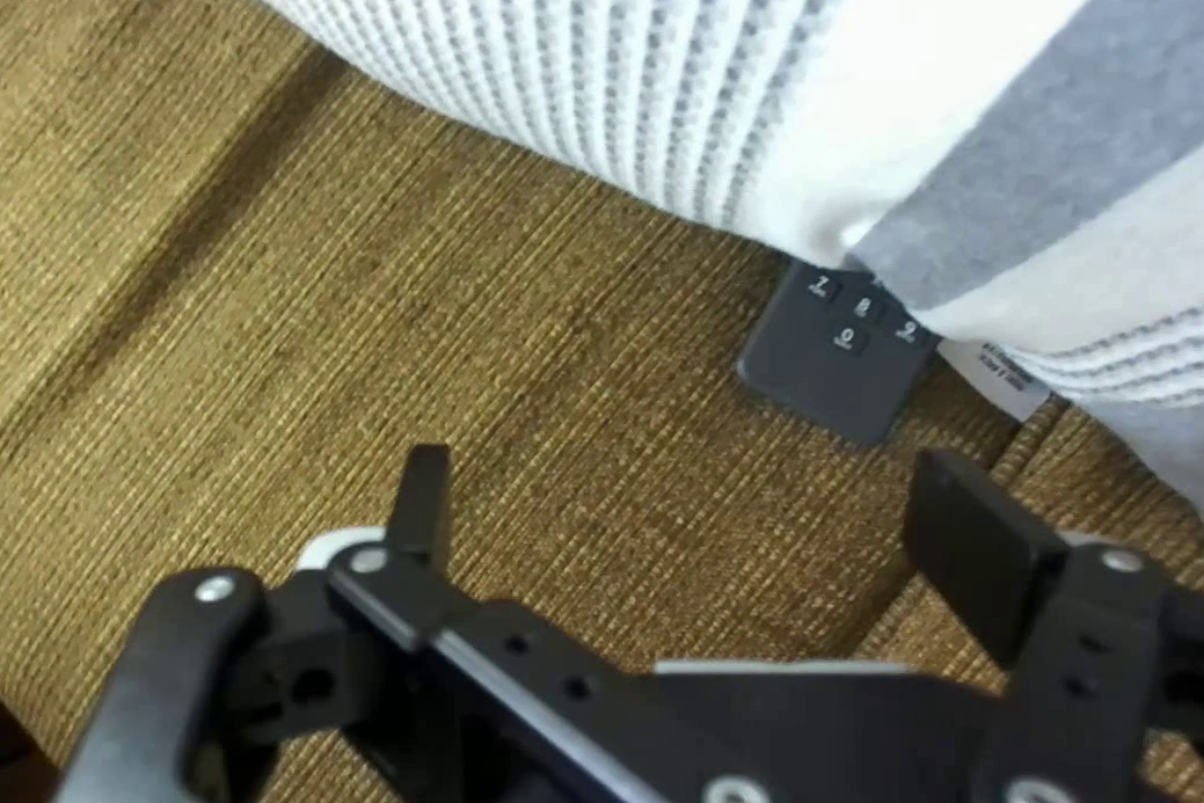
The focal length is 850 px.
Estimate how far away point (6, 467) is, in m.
0.28
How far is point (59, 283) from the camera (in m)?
0.28
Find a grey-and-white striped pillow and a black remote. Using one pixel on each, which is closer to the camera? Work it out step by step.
Grey-and-white striped pillow: pixel (985, 189), depth: about 14.6 cm
Black remote: pixel (829, 367), depth: about 23.3 cm
Compare the depths: 14.6 < 23.3
Closer to the camera: grey-and-white striped pillow
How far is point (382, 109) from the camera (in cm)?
26.6
